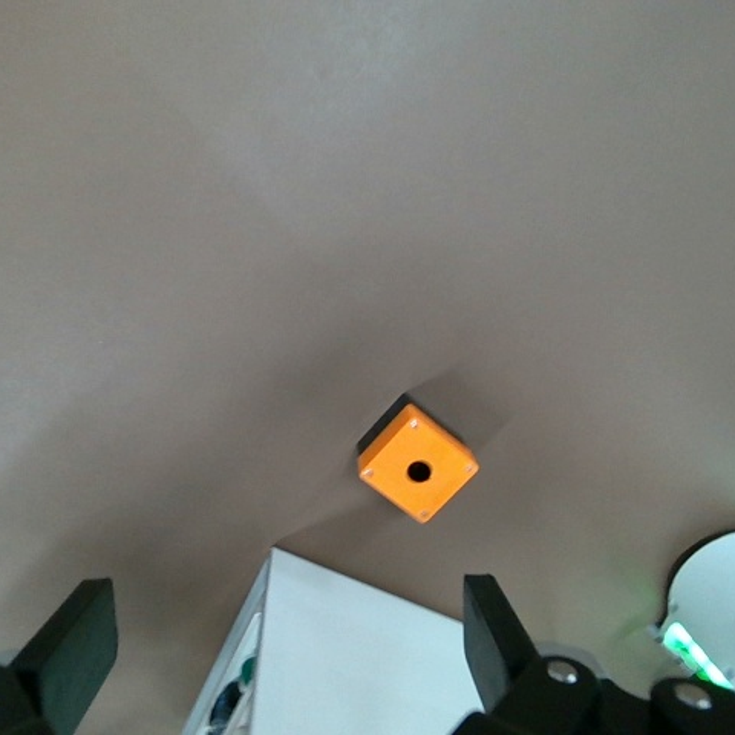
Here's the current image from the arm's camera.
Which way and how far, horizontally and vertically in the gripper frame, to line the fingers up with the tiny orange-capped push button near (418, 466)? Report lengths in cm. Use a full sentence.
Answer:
The sideways and vertical offset from the gripper's axis to the tiny orange-capped push button near (418, 466) is 9.4 centimetres to the right and 6.6 centimetres down.
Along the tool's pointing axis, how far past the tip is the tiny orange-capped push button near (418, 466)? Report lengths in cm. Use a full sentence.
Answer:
The fingertips would come level with the tiny orange-capped push button near (418, 466) after a forward move of 35.2 centimetres.
